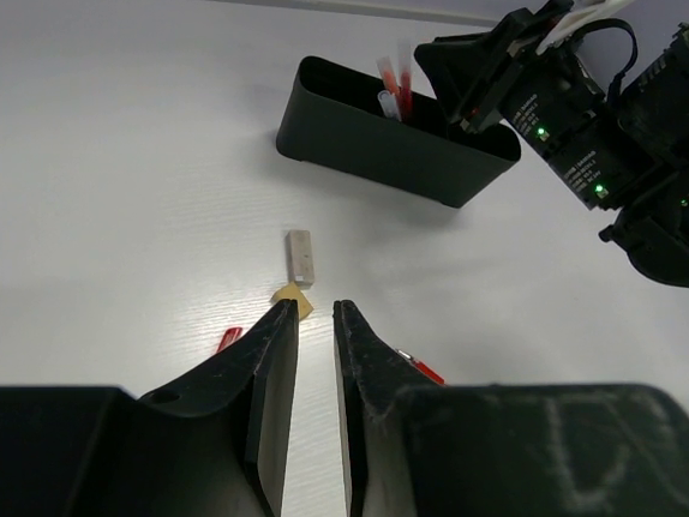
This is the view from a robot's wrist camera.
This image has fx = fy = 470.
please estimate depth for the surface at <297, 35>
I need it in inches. The camera sees the surface at <297, 35> at a depth of 23.0 in.
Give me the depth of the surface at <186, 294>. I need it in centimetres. The range from the camera to the surface at <186, 294> is 39.3 cm.
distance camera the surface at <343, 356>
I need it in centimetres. Relative to the camera, the surface at <343, 356> sits at a depth of 9.6 cm.
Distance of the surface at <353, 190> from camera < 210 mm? No
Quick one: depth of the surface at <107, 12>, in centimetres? The z-distance from the camera to the surface at <107, 12> is 49.1 cm.
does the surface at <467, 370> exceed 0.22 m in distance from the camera Yes
